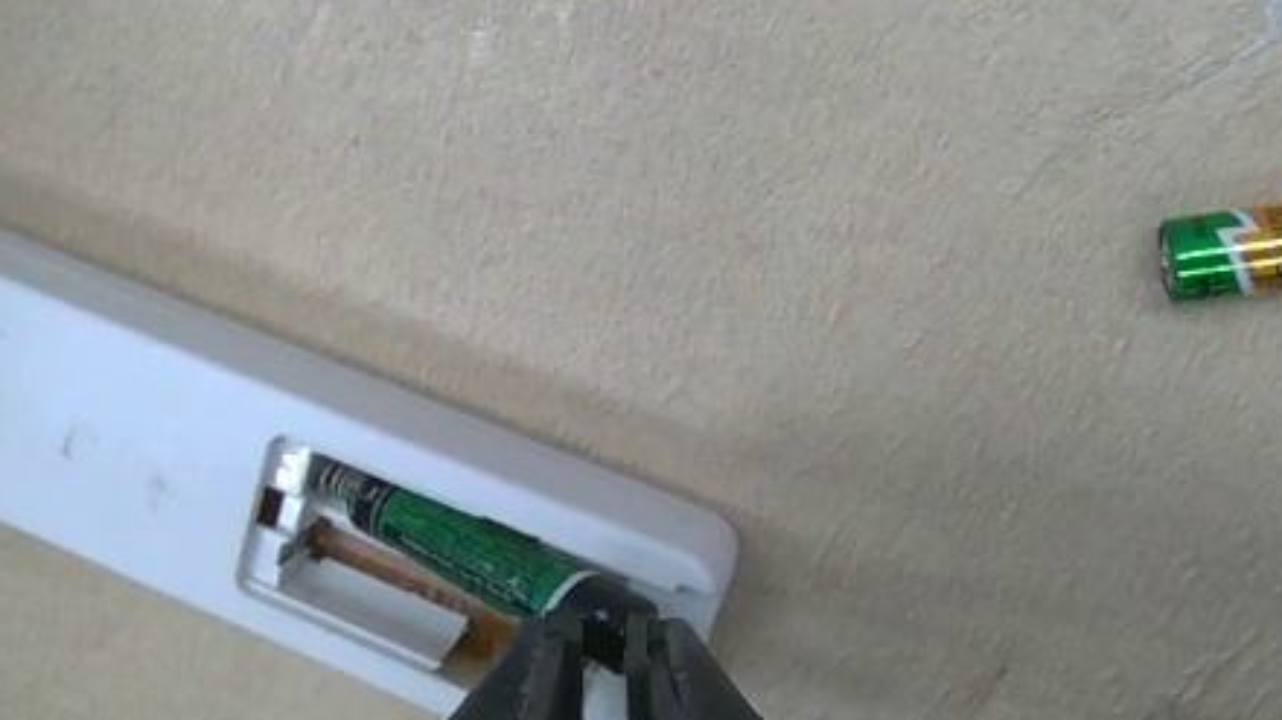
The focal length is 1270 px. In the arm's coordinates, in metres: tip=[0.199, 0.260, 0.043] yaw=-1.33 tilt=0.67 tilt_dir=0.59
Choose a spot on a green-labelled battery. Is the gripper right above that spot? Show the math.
Green-labelled battery: at (485, 558)
Spot straight below the gripper: (630, 603)
Offset right in the picture ~ -0.020 m
Offset up in the picture ~ 0.004 m
Picture right, in the arm's axes = (cos(yaw), sin(yaw)) = (cos(-1.33), sin(-1.33)) = (0.238, -0.971)
Picture up, in the arm's axes = (-sin(yaw), cos(yaw)) = (0.971, 0.238)
Move = offset right * picture right + offset up * picture up = -0.020 * (0.238, -0.971) + 0.004 * (0.971, 0.238) = (-0.001, 0.020) m
Target = tip + move = (0.199, 0.260) + (-0.001, 0.020) = (0.198, 0.280) m
Length of the move = sqrt((-0.001)**2 + 0.020**2) = 0.02002 m
Lined up (within 0.02 m)? 0.02002 >= 0.02, so no
